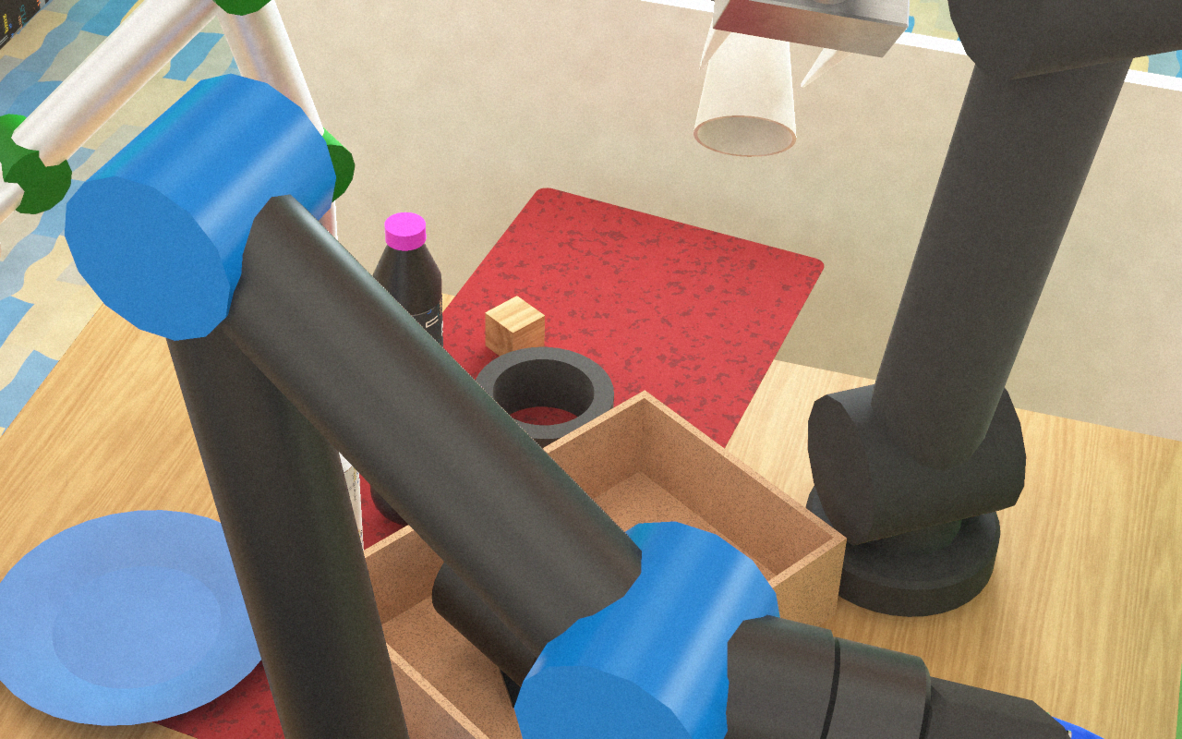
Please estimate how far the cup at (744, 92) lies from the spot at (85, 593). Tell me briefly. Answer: The cup at (744, 92) and the spot at (85, 593) are 0.60m apart.
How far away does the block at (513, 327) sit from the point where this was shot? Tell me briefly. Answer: The block at (513, 327) lies at roughly 1.61m from the camera.
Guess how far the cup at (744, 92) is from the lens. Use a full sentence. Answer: By my estimate, the cup at (744, 92) is 1.53m from the camera.
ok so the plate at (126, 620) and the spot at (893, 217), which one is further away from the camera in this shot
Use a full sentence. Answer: For the plate at (126, 620) versus the spot at (893, 217), the deeper object is the spot at (893, 217).
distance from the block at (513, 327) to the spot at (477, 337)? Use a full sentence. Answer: The distance from the block at (513, 327) to the spot at (477, 337) is 0.05m.
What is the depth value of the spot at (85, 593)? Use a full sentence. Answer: The camera sees the spot at (85, 593) at a depth of 1.42m.
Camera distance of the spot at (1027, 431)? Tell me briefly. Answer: The spot at (1027, 431) is at a depth of 1.58m.
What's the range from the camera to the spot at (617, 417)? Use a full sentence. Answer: The range from the camera to the spot at (617, 417) is 1.47m.
